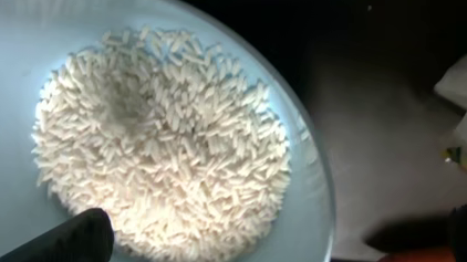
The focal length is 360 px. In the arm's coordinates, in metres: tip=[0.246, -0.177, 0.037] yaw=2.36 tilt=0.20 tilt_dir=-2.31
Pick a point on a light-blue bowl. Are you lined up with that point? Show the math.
Light-blue bowl: at (2, 39)
Where the gripper would land: (280, 173)
Gap right in the picture ≈ -0.080 m
Gap up in the picture ≈ 0.046 m
Picture right, in the arm's axes = (cos(yaw), sin(yaw)) = (cos(2.36), sin(2.36)) = (-0.710, 0.704)
Picture up, in the arm's axes = (-sin(yaw), cos(yaw)) = (-0.704, -0.710)
Move = gap right × picture right + gap up × picture up = -0.080 × (-0.710, 0.704) + 0.046 × (-0.704, -0.710) = (0.024, -0.089) m
Goal = tip + move = (0.246, -0.177) + (0.024, -0.089) = (0.270, -0.266) m
Distance to move = √(0.024² + (-0.089)²) = 0.092 m
Lined up (within 0.02 m)? 0.092 ≥ 0.02, so no
